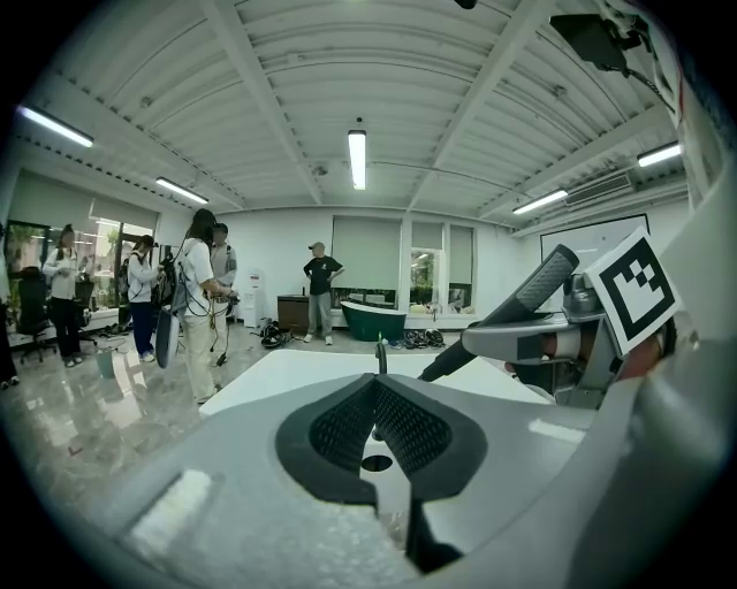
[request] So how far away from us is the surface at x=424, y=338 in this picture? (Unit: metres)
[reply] around 2.867 m
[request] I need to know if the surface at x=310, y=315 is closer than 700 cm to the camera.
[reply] yep
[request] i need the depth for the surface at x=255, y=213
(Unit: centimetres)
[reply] around 334.7 cm
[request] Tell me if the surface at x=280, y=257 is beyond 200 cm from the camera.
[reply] yep
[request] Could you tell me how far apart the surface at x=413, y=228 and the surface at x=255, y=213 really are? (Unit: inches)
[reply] around 141.6 in
